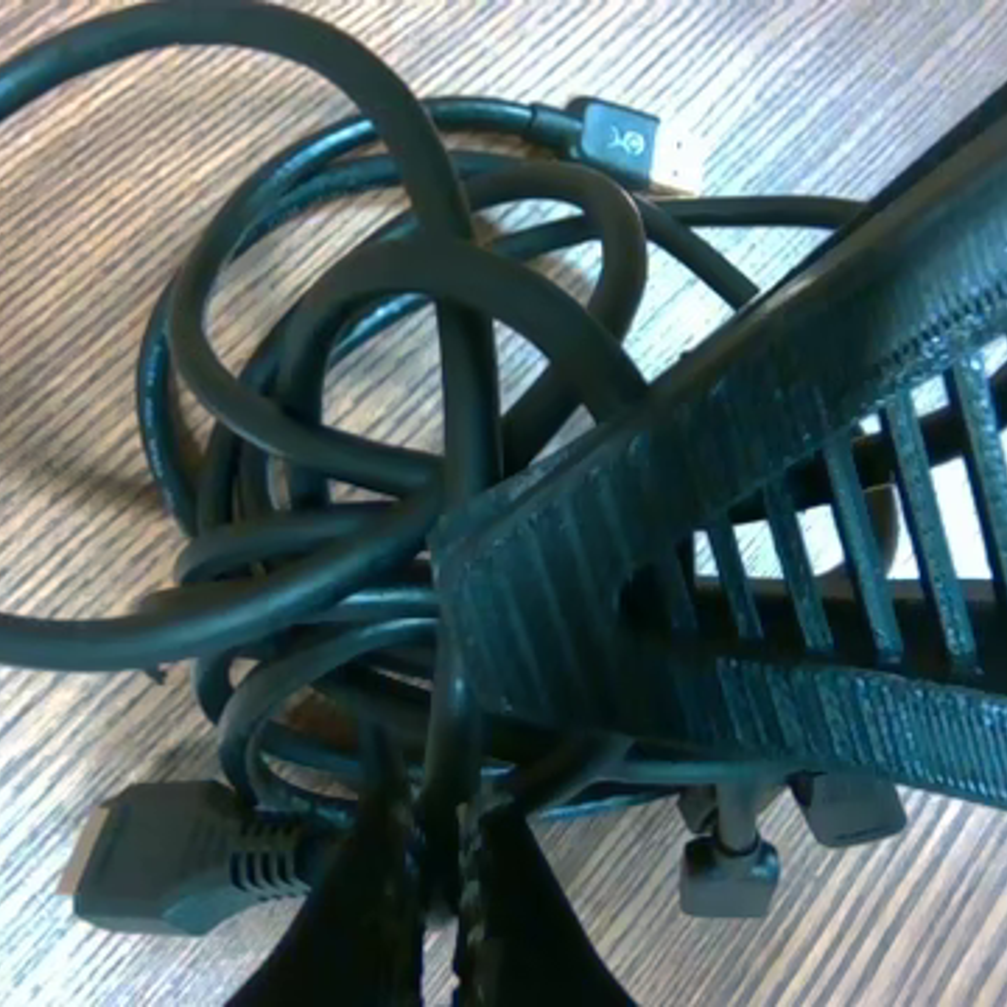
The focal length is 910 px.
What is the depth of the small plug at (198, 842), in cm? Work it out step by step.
Physical size ≈ 2.2 cm
Opposite edges: (193, 935), (202, 782)
Size in the image = √((202 − 193)² + (935 − 782)²) = 153 px
Depth = focal length × physical size ÷ size in the image = 910 × 2.2 ÷ 153 = 13.1 cm
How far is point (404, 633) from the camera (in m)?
0.104
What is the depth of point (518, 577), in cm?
8.0
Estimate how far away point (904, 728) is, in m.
0.068
